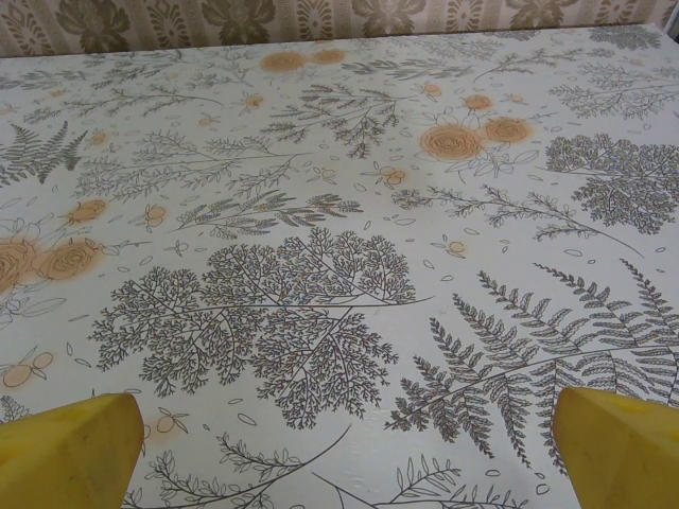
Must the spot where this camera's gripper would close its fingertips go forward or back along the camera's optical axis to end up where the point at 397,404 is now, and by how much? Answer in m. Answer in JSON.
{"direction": "forward", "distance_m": 0.074}

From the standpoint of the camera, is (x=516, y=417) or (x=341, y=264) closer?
(x=516, y=417)

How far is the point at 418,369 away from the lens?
17.6cm

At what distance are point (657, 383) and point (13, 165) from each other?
1.300ft

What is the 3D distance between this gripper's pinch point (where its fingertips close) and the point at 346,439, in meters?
0.075

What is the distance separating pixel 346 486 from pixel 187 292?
119mm

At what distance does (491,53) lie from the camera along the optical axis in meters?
0.357

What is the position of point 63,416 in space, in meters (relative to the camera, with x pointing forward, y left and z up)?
(0.080, 0.054, -0.032)

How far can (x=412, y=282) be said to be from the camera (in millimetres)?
205

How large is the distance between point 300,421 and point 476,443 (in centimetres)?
6.8

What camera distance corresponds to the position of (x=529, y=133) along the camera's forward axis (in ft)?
0.918

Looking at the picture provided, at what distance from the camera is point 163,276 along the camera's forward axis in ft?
0.710

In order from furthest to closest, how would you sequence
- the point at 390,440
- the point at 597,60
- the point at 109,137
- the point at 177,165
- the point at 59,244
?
1. the point at 597,60
2. the point at 109,137
3. the point at 177,165
4. the point at 59,244
5. the point at 390,440

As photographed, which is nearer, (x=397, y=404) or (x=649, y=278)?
(x=397, y=404)

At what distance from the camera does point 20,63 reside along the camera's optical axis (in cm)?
39.6

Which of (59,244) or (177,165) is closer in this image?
(59,244)

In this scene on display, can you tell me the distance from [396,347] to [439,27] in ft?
1.137

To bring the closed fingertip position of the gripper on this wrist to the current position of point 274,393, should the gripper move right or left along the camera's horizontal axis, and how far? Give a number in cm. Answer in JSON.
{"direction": "left", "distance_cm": 3.0}

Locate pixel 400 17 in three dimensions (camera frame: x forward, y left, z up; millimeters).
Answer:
(393, -55, 227)

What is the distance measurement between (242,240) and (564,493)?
184mm

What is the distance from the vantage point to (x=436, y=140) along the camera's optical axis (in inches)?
11.03

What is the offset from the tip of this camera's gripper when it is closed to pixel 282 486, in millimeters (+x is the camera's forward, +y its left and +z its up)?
(56, 23, -49)

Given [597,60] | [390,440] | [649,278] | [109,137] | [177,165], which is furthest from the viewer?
[597,60]

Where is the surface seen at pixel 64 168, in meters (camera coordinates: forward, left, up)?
(0.283, 0.192, 0.059)

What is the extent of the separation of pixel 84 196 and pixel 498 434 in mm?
269

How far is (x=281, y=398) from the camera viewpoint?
0.561ft

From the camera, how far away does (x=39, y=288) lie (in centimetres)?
21.5
